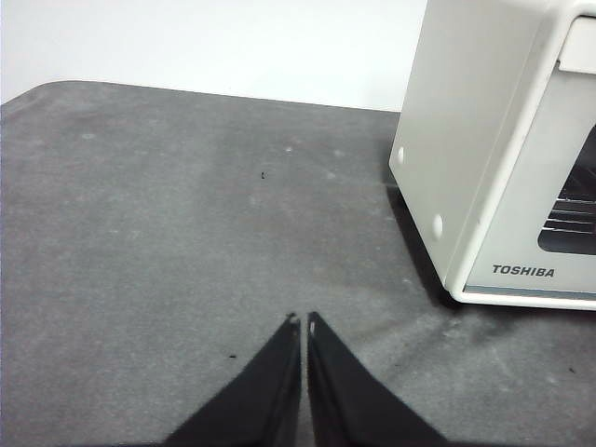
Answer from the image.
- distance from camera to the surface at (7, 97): 0.664 metres
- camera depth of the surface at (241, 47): 0.641 metres
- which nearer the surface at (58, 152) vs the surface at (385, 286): the surface at (385, 286)
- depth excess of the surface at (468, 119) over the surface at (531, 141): 0.048 metres
